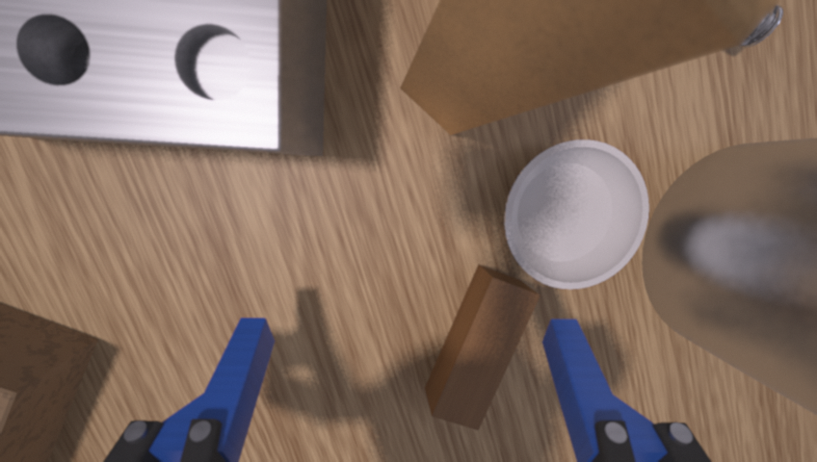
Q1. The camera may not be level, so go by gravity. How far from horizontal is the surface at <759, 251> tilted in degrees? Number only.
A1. 89

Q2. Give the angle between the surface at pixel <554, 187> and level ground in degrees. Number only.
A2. 0

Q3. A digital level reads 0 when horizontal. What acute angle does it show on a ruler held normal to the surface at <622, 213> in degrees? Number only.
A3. 38

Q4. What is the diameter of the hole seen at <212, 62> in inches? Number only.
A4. 0.5

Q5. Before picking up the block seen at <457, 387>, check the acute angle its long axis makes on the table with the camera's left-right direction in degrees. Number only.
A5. 68

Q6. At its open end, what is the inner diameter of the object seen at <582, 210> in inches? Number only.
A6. 2.1

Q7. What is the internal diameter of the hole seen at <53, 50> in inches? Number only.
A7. 0.5

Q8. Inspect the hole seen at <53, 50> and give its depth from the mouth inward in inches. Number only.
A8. 0.5

